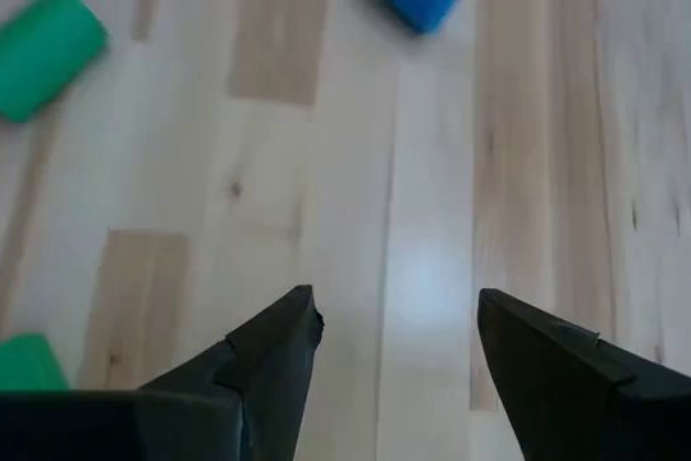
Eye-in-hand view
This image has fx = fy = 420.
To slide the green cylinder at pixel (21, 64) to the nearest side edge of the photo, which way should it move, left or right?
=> left
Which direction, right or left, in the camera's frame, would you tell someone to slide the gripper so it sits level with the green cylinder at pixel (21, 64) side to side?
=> left
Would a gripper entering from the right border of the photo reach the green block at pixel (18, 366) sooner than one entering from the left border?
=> no
